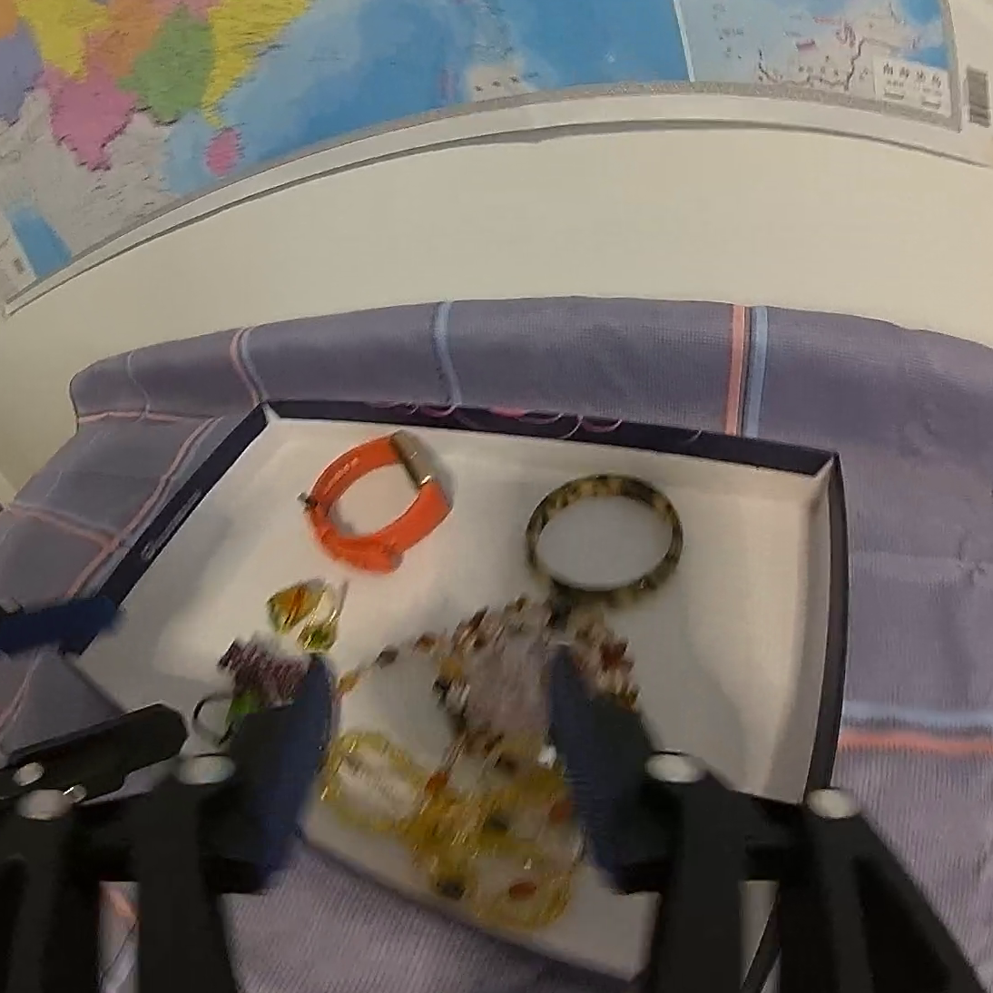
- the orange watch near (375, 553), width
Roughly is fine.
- I'd estimate 6 cm.
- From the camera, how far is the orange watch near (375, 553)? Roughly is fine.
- Estimated at 22 cm.
